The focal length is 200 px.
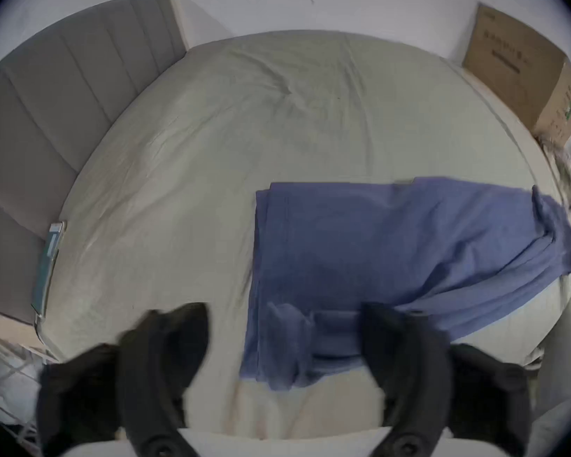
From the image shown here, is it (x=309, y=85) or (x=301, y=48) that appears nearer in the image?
(x=309, y=85)

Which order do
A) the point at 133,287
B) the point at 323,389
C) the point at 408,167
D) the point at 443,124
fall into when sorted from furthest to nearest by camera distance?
the point at 443,124, the point at 408,167, the point at 133,287, the point at 323,389

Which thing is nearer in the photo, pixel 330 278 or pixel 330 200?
pixel 330 278

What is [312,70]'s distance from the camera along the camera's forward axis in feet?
1.067

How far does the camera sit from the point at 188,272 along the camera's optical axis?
6.36 inches

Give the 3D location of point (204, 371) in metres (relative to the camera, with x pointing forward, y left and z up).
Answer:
(0.125, 0.064, -0.116)

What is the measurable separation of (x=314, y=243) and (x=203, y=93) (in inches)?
14.00

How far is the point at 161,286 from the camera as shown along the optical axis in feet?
0.510

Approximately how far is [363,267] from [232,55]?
636mm

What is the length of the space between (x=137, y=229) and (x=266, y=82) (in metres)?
0.327

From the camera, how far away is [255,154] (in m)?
0.218

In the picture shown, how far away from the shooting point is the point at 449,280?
0.478ft

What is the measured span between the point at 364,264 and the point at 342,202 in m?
0.063

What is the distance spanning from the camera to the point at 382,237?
175 millimetres

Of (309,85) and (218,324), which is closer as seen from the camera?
(218,324)

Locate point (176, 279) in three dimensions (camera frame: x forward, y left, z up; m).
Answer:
(0.158, 0.098, -0.047)

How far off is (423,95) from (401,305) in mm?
423

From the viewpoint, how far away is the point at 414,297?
0.151 meters

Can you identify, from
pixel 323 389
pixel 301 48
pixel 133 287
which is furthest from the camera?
pixel 301 48

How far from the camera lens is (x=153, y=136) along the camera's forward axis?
0.841 feet

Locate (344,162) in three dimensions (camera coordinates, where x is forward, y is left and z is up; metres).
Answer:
(0.207, -0.065, 0.072)

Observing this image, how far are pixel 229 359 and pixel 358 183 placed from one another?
0.655ft

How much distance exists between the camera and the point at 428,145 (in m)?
0.221
